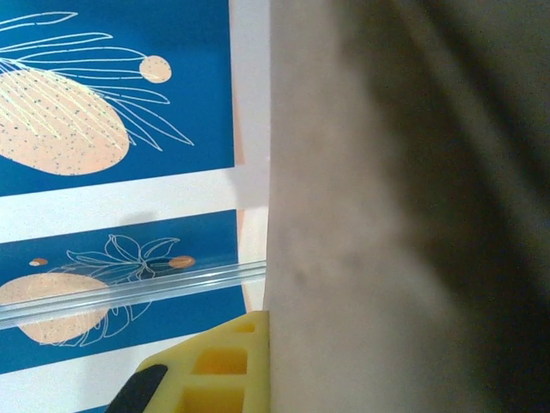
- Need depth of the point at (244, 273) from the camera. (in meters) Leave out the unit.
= 0.883
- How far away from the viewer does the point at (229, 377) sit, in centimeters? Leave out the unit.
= 6.0
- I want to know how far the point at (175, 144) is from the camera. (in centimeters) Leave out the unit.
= 49.4
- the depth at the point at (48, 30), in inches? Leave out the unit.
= 13.1
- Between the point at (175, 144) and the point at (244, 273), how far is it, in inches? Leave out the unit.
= 18.7
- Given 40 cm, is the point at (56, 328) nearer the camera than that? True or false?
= False
